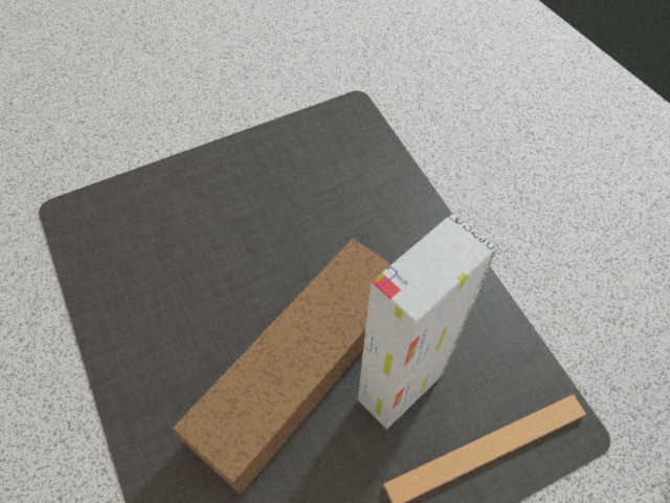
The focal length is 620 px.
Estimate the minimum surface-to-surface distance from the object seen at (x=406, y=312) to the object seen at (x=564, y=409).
~3.6 centimetres

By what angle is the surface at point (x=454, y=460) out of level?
~0°

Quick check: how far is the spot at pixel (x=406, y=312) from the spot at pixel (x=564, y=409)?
~23.4 centimetres

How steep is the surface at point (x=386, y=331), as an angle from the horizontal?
~90°

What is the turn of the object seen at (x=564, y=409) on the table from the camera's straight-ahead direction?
~66°

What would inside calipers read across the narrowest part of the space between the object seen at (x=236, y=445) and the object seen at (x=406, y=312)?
~2.2 centimetres

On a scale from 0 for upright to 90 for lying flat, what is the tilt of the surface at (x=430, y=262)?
~90°

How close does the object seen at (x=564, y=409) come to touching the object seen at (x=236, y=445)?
~7.6 centimetres

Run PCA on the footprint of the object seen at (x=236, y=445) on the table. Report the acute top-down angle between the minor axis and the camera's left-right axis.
~39°

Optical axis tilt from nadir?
~31°

